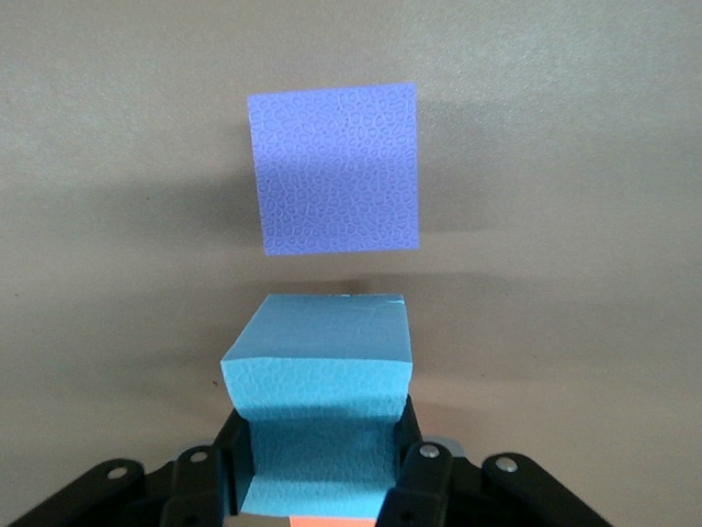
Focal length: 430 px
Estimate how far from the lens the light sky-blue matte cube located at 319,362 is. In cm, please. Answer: 13 cm
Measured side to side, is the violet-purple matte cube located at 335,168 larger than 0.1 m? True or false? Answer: False
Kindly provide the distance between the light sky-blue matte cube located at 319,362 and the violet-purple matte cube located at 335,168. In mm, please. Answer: 68 mm
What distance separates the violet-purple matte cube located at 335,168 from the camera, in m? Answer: 0.15 m
